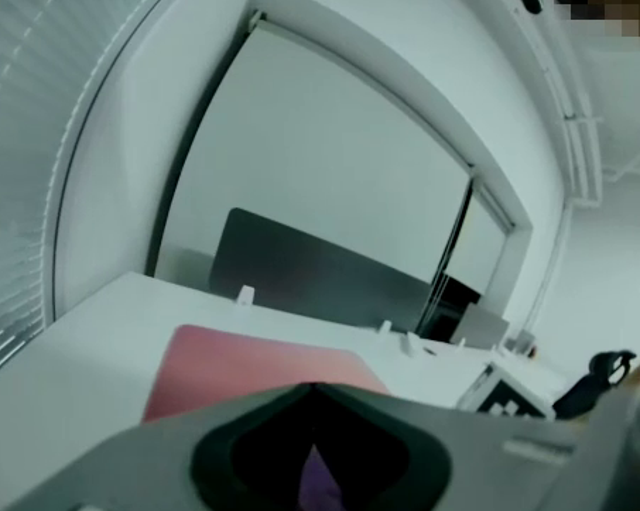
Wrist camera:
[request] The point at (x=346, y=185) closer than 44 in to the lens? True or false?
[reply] True.
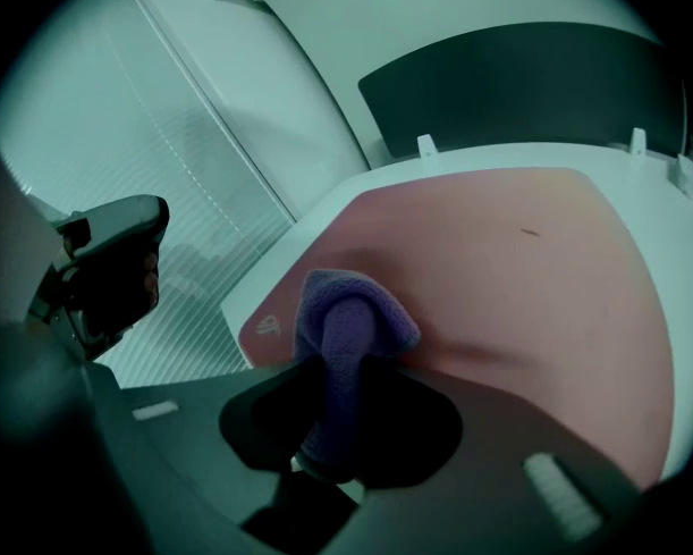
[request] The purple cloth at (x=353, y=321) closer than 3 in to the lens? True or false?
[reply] False.
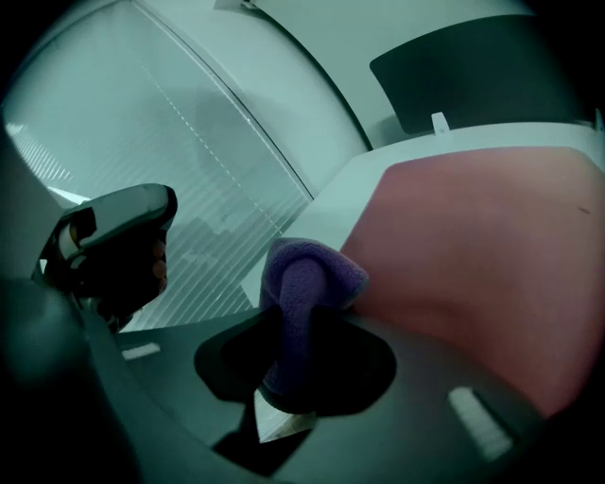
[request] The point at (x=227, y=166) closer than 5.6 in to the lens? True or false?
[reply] False.
